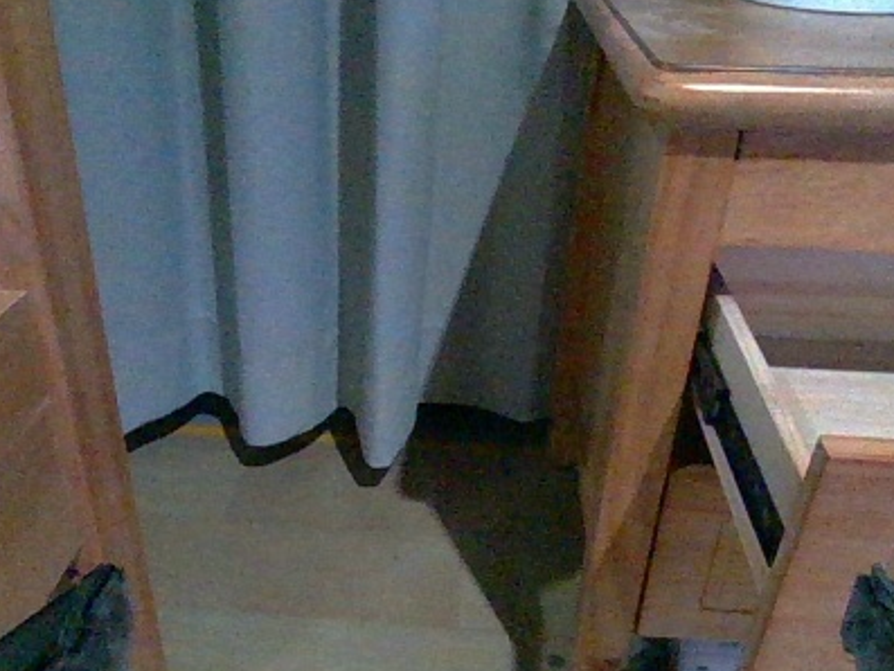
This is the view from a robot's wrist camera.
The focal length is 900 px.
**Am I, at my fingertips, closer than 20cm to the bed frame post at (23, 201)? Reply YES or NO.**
NO

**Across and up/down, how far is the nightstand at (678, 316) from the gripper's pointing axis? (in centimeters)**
14.9 to the right, then 13.9 down

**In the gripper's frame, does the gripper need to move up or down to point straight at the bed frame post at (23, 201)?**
down

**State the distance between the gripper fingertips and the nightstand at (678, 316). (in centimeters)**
44.6

